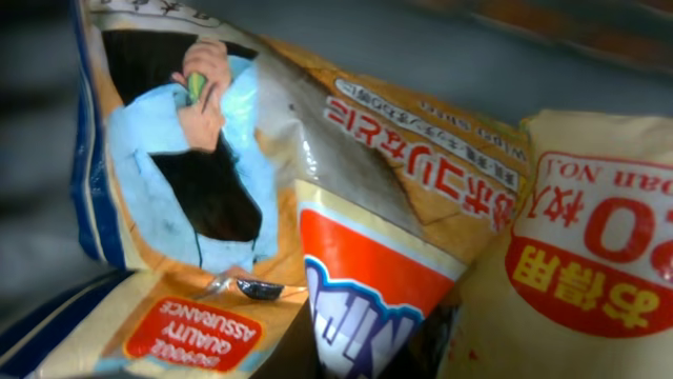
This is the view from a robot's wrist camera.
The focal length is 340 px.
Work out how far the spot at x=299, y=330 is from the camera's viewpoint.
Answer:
2.8 inches
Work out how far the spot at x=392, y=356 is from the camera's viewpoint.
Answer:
2.4 inches
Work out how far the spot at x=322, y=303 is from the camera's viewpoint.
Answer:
2.5 inches
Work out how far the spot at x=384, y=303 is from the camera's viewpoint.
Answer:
2.5 inches
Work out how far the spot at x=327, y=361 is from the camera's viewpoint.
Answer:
2.5 inches
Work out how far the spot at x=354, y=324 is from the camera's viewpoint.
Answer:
2.5 inches
